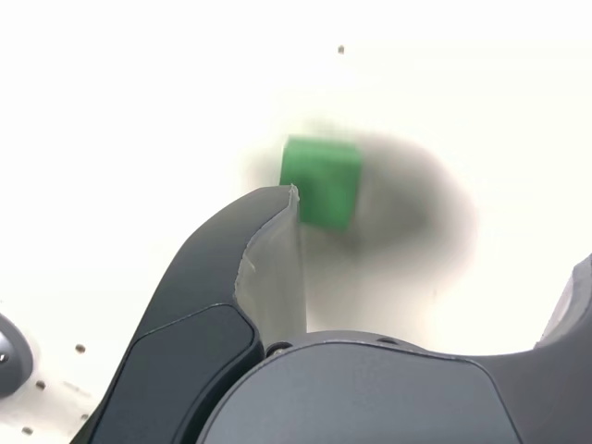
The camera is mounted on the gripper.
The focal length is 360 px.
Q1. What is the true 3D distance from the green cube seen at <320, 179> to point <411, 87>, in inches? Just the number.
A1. 2.9

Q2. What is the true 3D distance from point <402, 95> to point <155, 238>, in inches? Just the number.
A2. 7.3

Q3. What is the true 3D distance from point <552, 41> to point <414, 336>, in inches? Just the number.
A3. 7.9

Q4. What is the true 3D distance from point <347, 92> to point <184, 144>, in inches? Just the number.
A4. 4.1

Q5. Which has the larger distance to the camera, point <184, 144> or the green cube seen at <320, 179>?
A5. point <184, 144>

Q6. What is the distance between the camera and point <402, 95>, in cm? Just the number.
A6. 20.3

